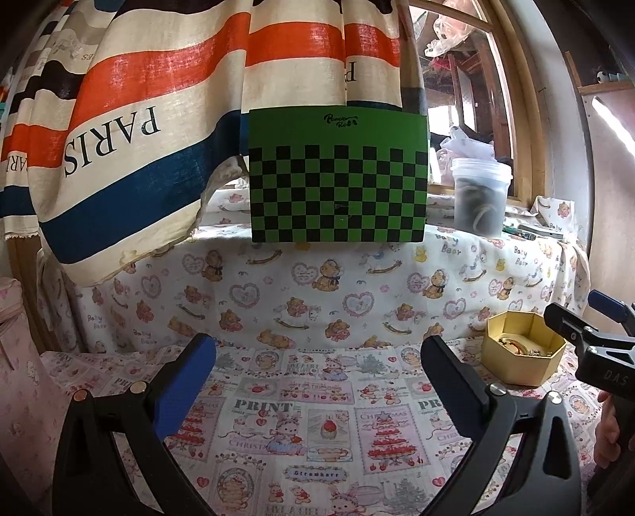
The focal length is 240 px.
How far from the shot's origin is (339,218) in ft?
0.74

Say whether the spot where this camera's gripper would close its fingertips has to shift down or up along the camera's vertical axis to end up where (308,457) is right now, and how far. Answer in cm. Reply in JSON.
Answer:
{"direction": "down", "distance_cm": 11.2}

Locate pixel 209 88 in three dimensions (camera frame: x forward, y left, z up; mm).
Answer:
(207, 122, 204)

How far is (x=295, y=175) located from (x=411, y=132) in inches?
4.70

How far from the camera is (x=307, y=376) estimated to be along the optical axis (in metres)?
0.24

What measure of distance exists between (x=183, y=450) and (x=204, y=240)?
21.8 cm

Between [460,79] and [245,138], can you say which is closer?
[245,138]

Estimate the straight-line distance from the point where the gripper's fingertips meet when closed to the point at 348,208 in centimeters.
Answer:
13.1

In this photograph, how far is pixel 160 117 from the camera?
0.19 meters

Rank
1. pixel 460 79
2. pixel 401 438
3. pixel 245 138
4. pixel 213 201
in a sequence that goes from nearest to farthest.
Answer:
1. pixel 401 438
2. pixel 245 138
3. pixel 213 201
4. pixel 460 79

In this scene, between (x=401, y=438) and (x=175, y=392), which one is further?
(x=401, y=438)

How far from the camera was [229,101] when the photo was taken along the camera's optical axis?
0.19m

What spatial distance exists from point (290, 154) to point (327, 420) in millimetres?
239

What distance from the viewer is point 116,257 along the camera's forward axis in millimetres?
213

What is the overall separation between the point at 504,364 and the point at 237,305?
32.3 centimetres

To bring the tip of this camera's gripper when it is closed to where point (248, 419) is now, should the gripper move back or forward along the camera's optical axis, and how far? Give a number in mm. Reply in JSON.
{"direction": "forward", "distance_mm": 47}

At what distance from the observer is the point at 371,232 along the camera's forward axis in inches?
9.07

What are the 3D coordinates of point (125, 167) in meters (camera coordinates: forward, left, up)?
(0.182, 0.199, 0.102)

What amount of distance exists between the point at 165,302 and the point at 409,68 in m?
0.43

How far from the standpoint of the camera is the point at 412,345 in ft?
0.95

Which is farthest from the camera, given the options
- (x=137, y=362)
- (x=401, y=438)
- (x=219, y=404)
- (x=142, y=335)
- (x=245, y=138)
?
(x=142, y=335)

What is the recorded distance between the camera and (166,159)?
0.21m

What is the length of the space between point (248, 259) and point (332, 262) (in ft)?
0.30

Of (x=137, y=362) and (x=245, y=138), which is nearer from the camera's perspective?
(x=245, y=138)

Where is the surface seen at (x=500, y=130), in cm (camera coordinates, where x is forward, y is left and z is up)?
(61.5, -69.6, 50.8)

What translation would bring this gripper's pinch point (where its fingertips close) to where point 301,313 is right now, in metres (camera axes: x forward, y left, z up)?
(0.149, 0.017, -0.022)

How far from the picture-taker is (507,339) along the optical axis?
25.8 centimetres
